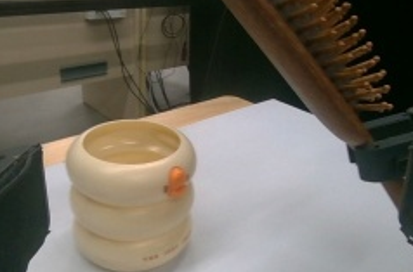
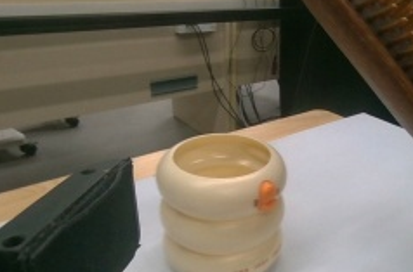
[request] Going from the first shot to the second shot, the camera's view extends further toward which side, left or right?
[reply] left
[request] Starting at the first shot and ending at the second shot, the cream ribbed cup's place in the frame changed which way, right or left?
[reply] right
